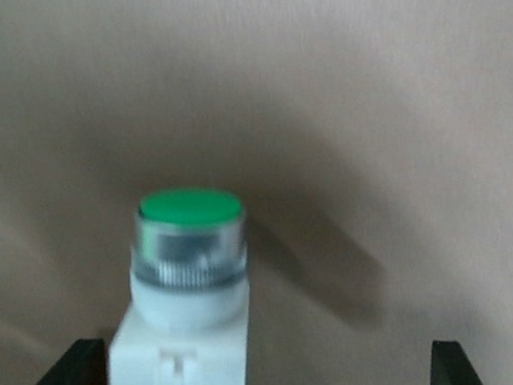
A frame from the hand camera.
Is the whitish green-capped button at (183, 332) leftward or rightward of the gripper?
Should be left.
